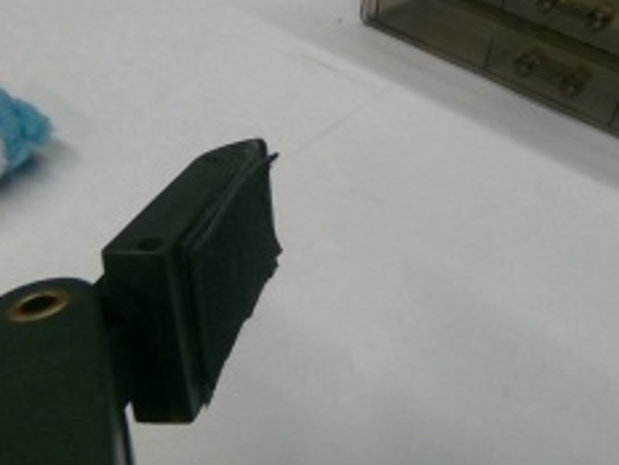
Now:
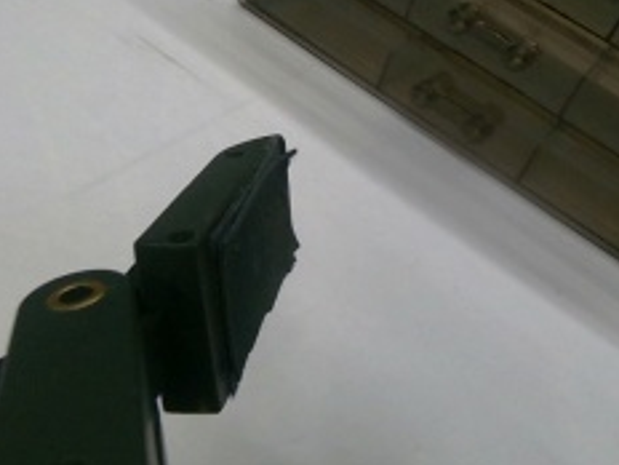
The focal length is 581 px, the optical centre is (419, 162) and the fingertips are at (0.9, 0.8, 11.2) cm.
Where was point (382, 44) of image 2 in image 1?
[484, 34]
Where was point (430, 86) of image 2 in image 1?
[529, 58]
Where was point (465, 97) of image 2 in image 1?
[557, 64]
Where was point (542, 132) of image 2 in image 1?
out of view
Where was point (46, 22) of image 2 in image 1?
[238, 51]
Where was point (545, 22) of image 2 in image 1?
out of view
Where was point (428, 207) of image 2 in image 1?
[540, 148]
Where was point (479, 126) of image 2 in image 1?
[573, 83]
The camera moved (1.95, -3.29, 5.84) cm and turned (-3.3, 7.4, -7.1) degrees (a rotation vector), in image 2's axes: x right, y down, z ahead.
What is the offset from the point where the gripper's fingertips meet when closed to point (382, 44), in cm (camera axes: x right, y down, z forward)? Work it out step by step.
Match in image 1: (484, 34)
Lens distortion: small
Corrected for the turn = (484, 34) rotated by (3.3, -7.4, 7.1) degrees = (427, 4)
Shift in x = 427 - 382 = 45 px
Pixels from centre = 427 - 419 = 8 px
Depth = (focal length * move right - pixels from centre * move ahead) / shift = (581 * 1.95 - 8 * 5.84) / 45 = (1132.95 - 46.72) / 45 = 1086.23 / 45 = 24.1 cm
Right of the camera = (x - centre x) * depth / focal length = (382 - 419) * 24.1 / 581 = -1.5 cm
Down from the camera = (y - centre y) * depth / focal length = (44 - 162) * 24.1 / 581 = -4.9 cm
From the fingertips = (right, down, depth) - fingertips = (-1.5, -4.9, 24.1) - (0.9, 0.8, 11.2) = (-2.4, -5.7, 12.9) cm
Between the fingers? no
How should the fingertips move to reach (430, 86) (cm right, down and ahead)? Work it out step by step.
Match in image 1: (529, 58)
Lens distortion: small
Corrected for the turn = (529, 58) rotated by (3.3, -7.4, 7.1) degrees = (468, 35)
Shift in y = 35 - 86 = -51 px
Pixels from centre = 35 - 162 = -127 px
Depth = (focal length * move down - pixels from centre * move ahead) / shift = (581 * (-3.29) - (-127) * 5.84) / (-51) = (-1911.49 - (-741.68)) / (-51) = -1169.81 / (-51) = 22.9 cm
Right of the camera = (x - centre x) * depth / focal length = (430 - 419) * 22.9 / 581 = 0.4 cm
Down from the camera = (y - centre y) * depth / focal length = (86 - 162) * 22.9 / 581 = -3.0 cm
From the fingertips = (right, down, depth) - fingertips = (0.4, -3.0, 22.9) - (0.9, 0.8, 11.2) = (-0.5, -3.8, 11.7) cm
Between the fingers? no
